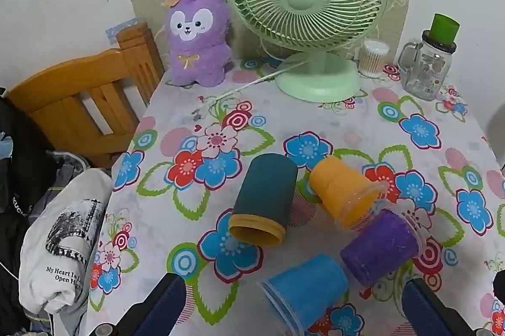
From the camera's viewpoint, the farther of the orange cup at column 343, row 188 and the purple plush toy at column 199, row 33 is the purple plush toy.
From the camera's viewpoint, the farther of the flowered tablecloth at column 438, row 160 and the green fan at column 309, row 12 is the flowered tablecloth.
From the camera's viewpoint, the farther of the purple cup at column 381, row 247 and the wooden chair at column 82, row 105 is the wooden chair.
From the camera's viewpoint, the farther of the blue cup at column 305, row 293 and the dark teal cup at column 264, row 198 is the dark teal cup.
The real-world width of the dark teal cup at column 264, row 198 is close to 6.4 cm.
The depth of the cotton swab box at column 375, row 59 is 46.4 cm.
